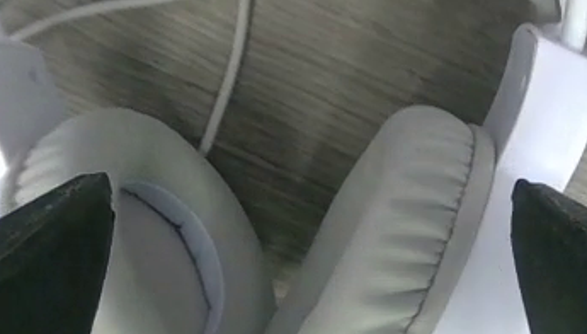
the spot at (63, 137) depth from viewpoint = 19.5 centimeters
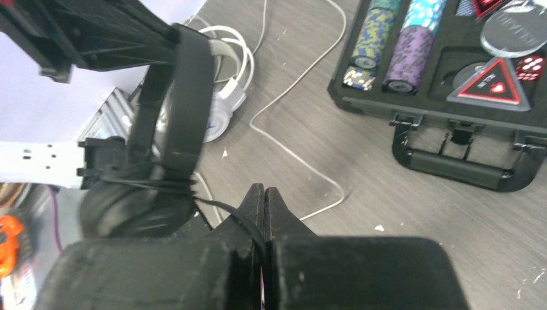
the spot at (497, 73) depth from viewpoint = 29.1 centimeters
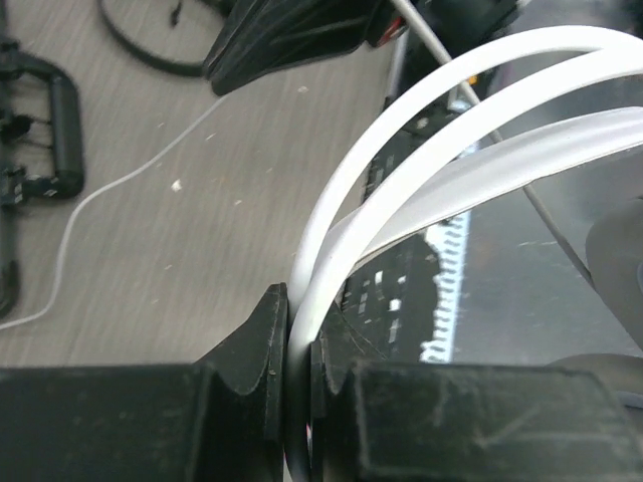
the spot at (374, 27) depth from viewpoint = 21.3 centimeters
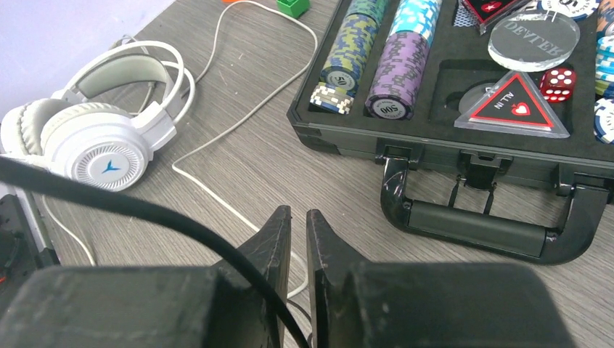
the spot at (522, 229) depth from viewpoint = 21.6 centimeters
